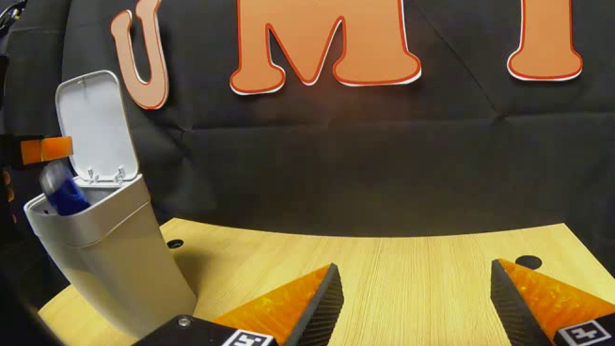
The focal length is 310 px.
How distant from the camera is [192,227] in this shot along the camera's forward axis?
0.794m

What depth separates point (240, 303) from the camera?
49.6 cm

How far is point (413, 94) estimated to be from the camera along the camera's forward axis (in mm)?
460

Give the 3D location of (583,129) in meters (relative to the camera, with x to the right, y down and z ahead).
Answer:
(0.497, -0.077, 0.374)

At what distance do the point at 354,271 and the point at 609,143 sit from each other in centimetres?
58.9

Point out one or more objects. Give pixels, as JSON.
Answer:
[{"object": "bin", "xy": [116, 258]}, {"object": "can", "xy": [59, 193]}]

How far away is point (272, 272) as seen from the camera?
0.578m

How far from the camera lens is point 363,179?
0.571 meters

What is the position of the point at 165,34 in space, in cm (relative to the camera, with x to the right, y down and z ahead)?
(-35.7, -32.6, 57.2)

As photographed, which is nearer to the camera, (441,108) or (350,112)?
(441,108)

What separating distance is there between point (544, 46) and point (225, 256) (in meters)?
0.791

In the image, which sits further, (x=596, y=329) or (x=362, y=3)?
(x=362, y=3)

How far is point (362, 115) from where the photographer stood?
50.8 centimetres

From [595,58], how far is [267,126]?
0.645m

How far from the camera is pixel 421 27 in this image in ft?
1.318

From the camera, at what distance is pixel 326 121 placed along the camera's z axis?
21.14 inches

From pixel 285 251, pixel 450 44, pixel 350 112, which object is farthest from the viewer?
pixel 285 251

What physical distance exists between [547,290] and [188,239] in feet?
2.541
